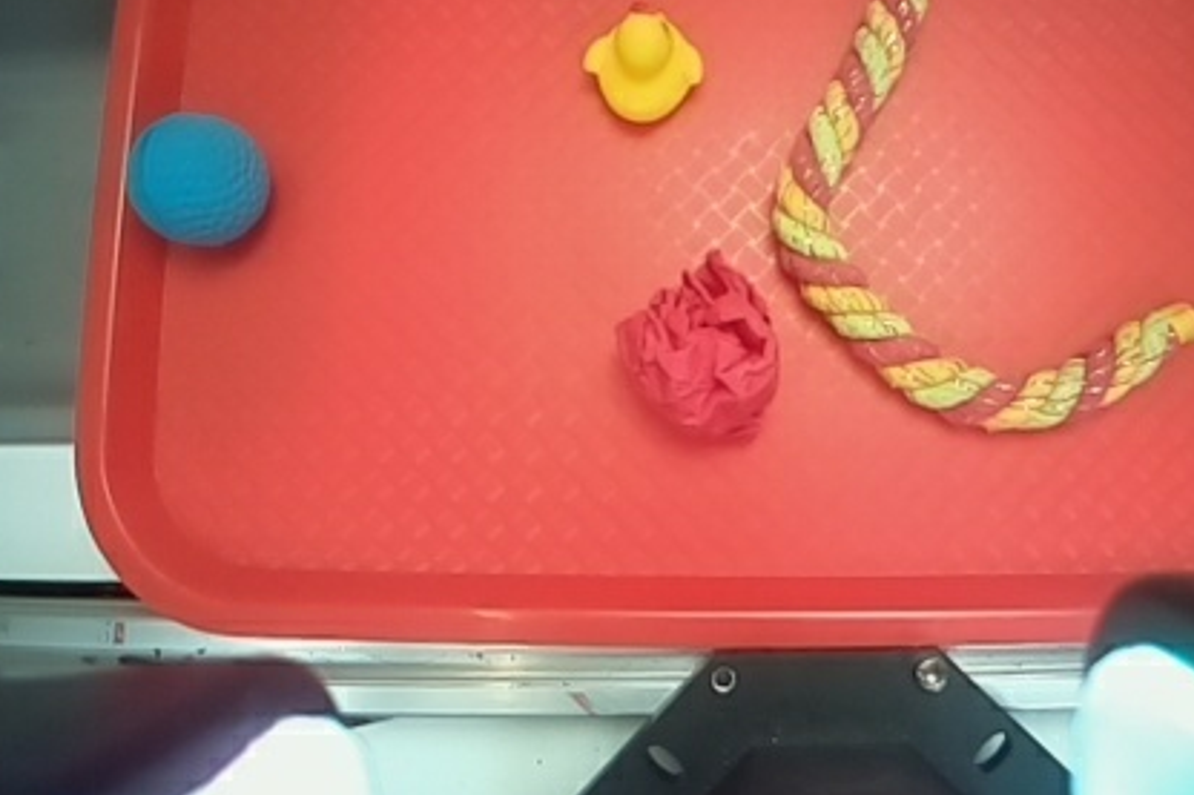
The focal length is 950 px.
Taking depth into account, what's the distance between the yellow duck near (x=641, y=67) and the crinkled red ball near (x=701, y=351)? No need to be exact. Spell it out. nine centimetres
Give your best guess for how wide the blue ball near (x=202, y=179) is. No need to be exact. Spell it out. four centimetres
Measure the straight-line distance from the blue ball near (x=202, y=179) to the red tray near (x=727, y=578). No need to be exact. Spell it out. nineteen centimetres
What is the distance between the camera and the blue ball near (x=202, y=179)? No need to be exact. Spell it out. twenty-seven centimetres
